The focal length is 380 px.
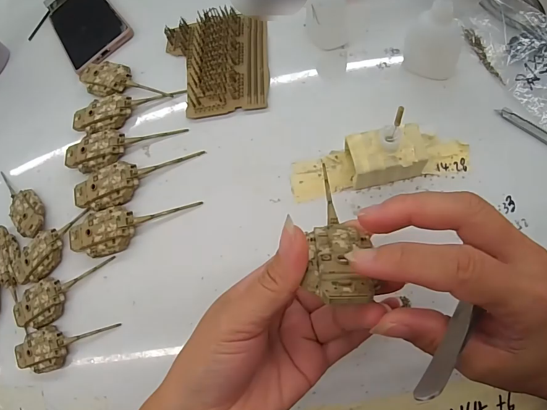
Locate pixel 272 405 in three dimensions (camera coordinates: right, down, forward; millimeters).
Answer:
(0, 97, 167)

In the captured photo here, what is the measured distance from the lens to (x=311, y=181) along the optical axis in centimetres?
28.2

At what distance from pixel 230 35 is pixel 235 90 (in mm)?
68

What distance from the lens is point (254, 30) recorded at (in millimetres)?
336

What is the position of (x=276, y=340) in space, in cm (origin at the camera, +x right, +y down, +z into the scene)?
(0.2, 7.1, 18.9)

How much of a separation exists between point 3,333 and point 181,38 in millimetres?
341

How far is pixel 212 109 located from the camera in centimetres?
31.1

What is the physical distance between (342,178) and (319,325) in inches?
4.90

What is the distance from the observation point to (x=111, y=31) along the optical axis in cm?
36.2

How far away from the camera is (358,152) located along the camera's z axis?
250 mm

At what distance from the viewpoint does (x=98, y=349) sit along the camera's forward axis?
0.273m

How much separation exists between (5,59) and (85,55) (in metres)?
0.176

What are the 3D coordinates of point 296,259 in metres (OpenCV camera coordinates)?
(0.010, 0.023, 0.160)

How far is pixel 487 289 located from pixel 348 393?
154mm

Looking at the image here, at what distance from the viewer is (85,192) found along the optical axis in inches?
11.76

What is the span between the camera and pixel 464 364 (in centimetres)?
13.7

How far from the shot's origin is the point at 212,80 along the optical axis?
316 mm
